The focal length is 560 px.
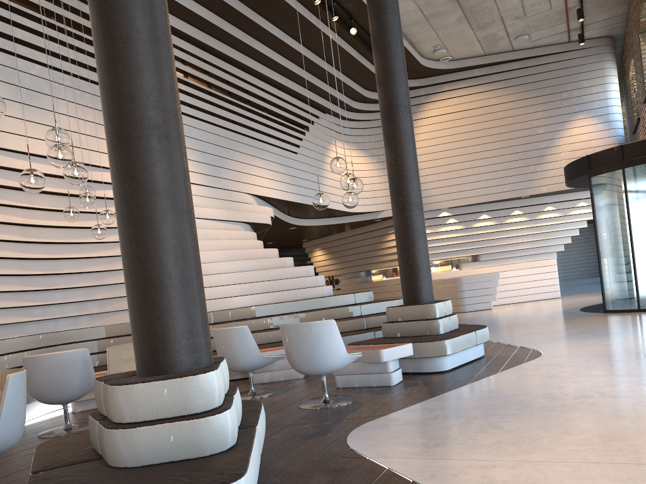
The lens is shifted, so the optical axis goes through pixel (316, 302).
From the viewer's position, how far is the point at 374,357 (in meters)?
5.46

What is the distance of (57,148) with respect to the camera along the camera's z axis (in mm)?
3779

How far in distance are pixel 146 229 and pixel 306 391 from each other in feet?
11.5

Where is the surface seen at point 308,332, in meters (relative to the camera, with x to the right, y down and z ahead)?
(-0.07, 0.26, 4.72)

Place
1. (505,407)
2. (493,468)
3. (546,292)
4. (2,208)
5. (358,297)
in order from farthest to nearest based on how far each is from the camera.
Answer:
(546,292), (358,297), (2,208), (505,407), (493,468)

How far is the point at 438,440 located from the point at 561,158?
12.1m

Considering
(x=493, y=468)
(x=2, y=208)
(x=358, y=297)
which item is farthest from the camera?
(x=358, y=297)

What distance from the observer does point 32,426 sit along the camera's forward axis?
5673 millimetres

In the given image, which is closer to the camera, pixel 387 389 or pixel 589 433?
pixel 589 433

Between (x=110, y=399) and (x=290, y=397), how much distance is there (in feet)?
10.4

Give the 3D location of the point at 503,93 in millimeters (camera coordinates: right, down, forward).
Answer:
(4588, -5133, 13677)

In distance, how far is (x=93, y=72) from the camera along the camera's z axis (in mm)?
6946

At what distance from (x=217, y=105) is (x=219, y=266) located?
304 centimetres

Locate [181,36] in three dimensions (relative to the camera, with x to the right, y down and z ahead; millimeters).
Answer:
(-2111, -4157, 8687)

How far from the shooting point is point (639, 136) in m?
12.6

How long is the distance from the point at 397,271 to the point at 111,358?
1233 centimetres

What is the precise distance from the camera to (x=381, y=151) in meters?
14.5

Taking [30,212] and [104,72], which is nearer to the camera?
[104,72]

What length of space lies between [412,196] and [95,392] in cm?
468

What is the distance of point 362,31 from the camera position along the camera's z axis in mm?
11118

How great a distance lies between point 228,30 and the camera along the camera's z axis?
9.11 meters

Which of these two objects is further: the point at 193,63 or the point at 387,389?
the point at 193,63

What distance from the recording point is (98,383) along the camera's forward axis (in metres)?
2.73
